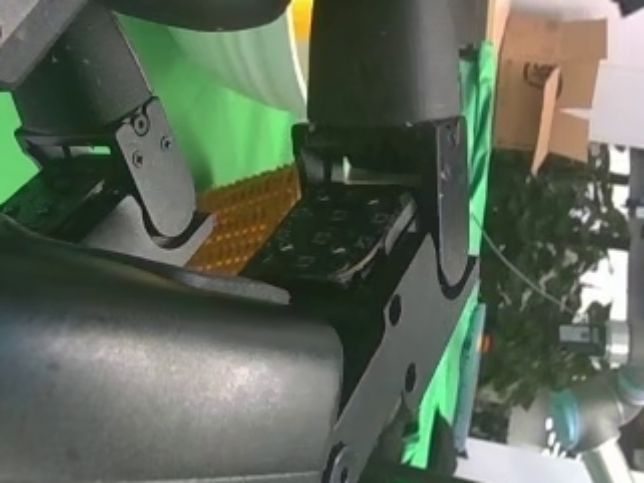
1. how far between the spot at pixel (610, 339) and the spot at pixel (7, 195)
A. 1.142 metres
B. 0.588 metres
A
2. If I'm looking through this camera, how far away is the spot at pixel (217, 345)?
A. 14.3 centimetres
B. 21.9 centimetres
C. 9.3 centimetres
C
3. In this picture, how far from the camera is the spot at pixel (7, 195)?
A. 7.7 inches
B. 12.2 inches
B
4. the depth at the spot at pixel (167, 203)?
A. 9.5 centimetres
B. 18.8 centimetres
B
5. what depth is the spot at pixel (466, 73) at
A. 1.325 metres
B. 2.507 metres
A
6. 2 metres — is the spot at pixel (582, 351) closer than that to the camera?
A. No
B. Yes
B
